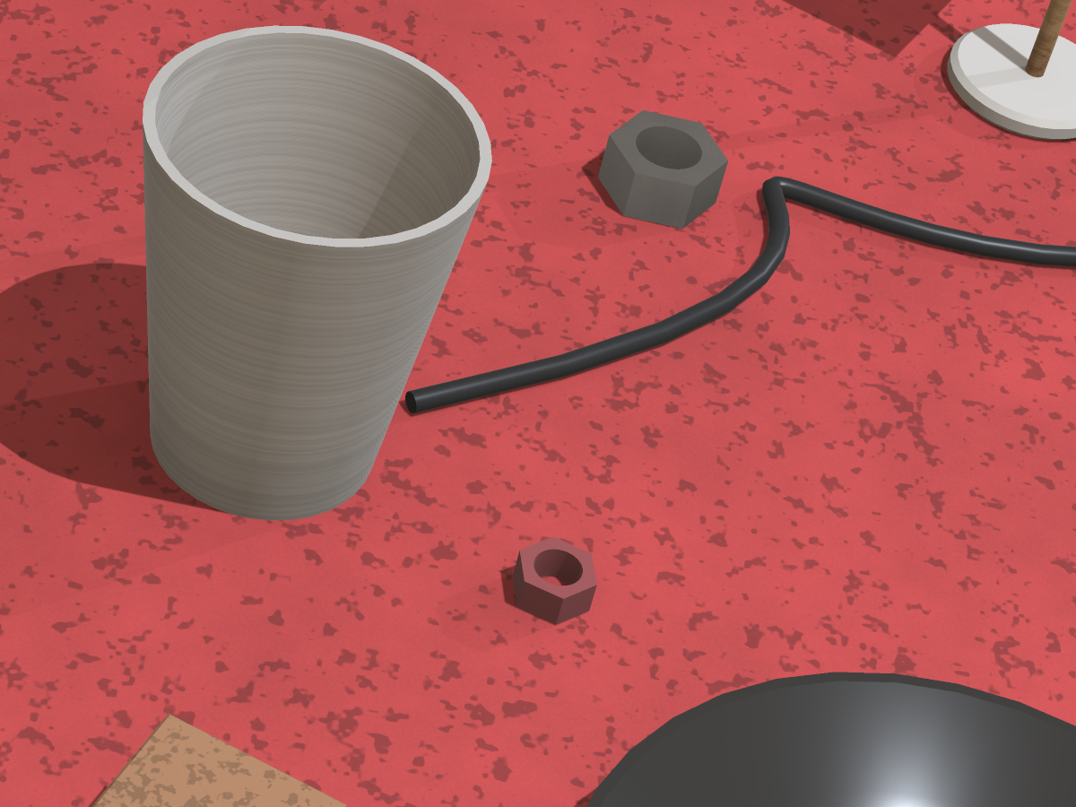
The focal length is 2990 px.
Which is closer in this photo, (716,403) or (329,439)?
(329,439)

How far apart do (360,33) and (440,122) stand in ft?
0.64

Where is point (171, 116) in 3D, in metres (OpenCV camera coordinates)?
(-0.091, -0.072, 0.746)

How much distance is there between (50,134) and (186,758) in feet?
0.88

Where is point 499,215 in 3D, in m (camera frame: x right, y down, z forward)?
(-0.011, -0.056, 0.892)

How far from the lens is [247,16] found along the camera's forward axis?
0.94m

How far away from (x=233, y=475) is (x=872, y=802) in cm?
18.2

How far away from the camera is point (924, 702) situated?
74.7 cm

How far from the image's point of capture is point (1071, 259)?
36.37 inches

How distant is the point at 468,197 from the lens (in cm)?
72.5

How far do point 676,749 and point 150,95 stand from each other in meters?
0.20

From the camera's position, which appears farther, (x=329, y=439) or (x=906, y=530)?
(x=906, y=530)

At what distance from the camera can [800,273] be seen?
90.0 cm

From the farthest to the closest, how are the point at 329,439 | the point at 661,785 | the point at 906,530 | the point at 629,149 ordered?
the point at 629,149 → the point at 906,530 → the point at 329,439 → the point at 661,785

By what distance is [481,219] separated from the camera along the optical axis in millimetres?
889

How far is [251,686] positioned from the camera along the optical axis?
0.74 meters

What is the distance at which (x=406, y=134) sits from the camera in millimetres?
769

